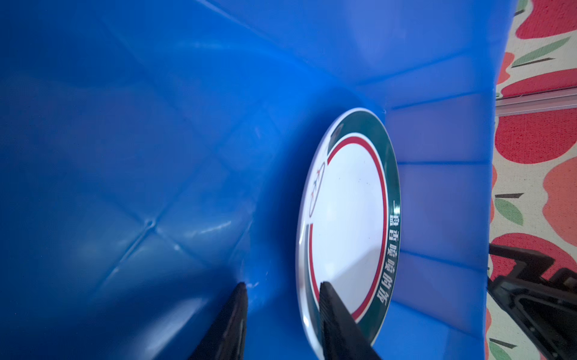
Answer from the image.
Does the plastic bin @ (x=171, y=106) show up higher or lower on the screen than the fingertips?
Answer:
higher
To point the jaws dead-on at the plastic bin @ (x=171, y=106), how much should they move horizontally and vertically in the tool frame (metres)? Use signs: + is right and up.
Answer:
-0.039, +0.076
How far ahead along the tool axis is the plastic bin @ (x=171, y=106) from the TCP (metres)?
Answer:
0.013
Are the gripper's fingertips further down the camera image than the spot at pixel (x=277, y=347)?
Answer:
no
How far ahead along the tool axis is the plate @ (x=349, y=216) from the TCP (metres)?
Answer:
0.075
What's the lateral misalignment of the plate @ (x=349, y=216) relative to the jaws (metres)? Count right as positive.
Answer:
+0.056
